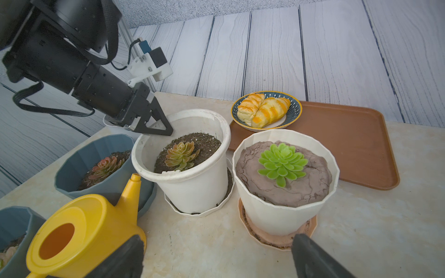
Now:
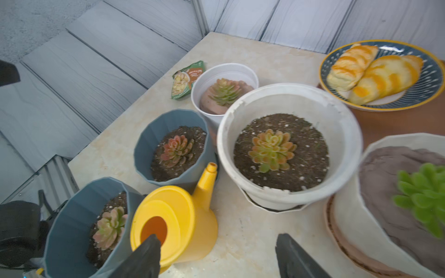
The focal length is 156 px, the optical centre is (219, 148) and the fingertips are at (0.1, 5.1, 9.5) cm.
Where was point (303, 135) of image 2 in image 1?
[207, 144]
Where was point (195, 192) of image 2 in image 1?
[118, 203]
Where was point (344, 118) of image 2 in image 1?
[221, 123]
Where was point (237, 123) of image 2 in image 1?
[156, 141]
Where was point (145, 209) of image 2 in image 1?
[55, 219]
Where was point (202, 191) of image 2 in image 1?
[124, 200]
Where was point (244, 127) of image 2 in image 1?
[165, 146]
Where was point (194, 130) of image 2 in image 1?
[126, 153]
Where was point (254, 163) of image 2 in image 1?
[168, 167]
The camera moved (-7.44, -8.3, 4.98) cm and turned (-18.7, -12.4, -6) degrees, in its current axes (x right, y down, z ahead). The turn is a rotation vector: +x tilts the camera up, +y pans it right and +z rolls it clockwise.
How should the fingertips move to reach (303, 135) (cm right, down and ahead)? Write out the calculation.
Same point in image 1: (207, 144)
Lens distortion: small
Without the rotation = (207, 144) rotated by (18.7, 12.4, 6) degrees = (245, 91)
Disparity in x = 245 - 303 = -58 px
Pixels from centre = 245 - 219 = 26 px
Depth = (focal length × move right - pixels from centre × move ahead) / disparity = (156 × (-7.44) - 26 × 4.98) / (-58) = (-1160.64 - 129.48) / (-58) = -1290.12 / (-58) = 22.2 cm
Right of the camera ≈ 12.0 cm
Down from the camera ≈ -1.7 cm
From the fingertips = (right, down, depth) - fingertips = (12.0, -1.7, 22.2) - (0.1, 5.1, 9.5) = (11.9, -6.8, 12.7) cm
If I closed now, would that point be between the fingertips? no
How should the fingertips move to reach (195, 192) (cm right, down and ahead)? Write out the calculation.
Same point in image 1: (118, 203)
Lens distortion: small
Without the rotation = (118, 203) rotated by (18.7, 12.4, 6) degrees = (162, 140)
Disparity in y = 140 - 192 = -52 px
Pixels from centre = 140 - 148 = -8 px
Depth = (focal length × move down - pixels from centre × move ahead) / disparity = (156 × (-8.3) - (-8) × 4.98) / (-52) = (-1294.8 - (-39.84)) / (-52) = -1254.96 / (-52) = 24.1 cm
Right of the camera ≈ -3.6 cm
Down from the camera ≈ 6.3 cm
From the fingertips = (right, down, depth) - fingertips = (-3.6, 6.3, 24.1) - (0.1, 5.1, 9.5) = (-3.7, 1.2, 14.6) cm
If I closed now, would that point be between the fingertips? no
